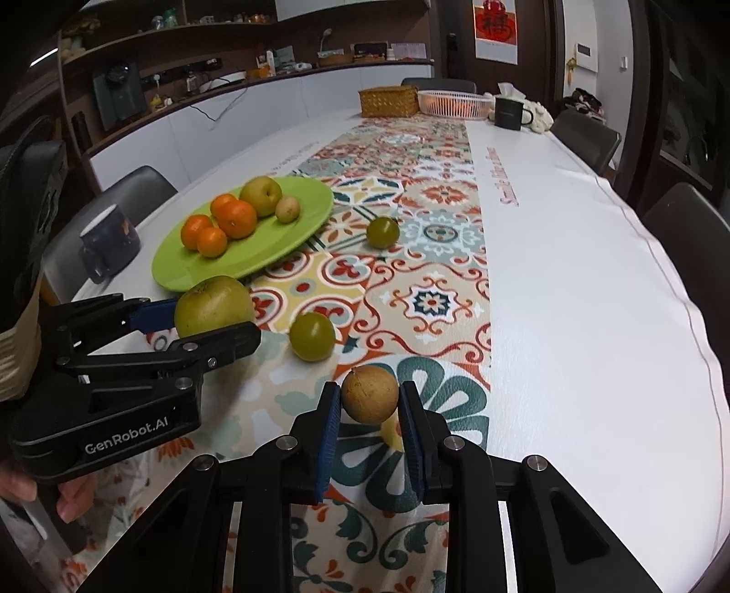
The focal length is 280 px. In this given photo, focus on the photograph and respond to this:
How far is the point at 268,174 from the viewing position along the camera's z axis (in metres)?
0.42

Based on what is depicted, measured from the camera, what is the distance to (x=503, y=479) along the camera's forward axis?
0.205 ft

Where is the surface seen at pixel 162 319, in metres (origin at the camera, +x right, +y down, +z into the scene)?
(-0.126, 0.003, 0.138)

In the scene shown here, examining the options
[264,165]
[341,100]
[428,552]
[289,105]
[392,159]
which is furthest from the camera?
[341,100]

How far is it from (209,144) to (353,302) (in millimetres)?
1289

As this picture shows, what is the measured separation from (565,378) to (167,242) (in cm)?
41.2

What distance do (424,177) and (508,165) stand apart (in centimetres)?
17.3

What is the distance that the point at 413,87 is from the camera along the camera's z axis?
2.270 feet

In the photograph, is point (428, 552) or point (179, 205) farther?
point (179, 205)

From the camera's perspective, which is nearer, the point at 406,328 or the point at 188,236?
the point at 406,328

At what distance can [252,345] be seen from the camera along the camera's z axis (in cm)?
13.7

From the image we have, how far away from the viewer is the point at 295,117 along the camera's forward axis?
1489 millimetres

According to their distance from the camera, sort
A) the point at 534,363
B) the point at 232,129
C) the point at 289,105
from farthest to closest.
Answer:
the point at 289,105, the point at 232,129, the point at 534,363

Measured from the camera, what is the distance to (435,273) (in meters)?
0.21

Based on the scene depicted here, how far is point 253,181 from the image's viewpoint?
0.27 metres

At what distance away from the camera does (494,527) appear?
0.04 meters

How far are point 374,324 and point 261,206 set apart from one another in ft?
0.63

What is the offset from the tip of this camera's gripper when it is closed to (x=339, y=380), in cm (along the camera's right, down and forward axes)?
(-1.9, 0.2, 3.2)

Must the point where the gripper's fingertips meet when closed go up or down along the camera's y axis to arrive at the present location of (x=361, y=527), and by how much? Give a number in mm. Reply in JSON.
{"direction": "down", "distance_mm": 65}

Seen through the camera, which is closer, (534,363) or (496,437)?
(496,437)

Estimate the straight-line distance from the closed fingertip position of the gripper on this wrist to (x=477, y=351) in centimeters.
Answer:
7.7

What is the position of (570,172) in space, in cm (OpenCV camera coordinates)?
(38.4, -27.0, 38.4)

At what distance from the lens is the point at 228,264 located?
24.0 cm

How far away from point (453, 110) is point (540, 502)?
0.94m

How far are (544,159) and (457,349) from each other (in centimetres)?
51.9

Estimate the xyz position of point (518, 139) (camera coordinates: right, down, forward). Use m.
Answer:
(0.372, -0.434, 0.528)

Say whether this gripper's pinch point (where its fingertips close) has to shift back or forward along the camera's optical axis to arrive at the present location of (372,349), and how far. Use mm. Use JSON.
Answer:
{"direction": "forward", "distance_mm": 45}
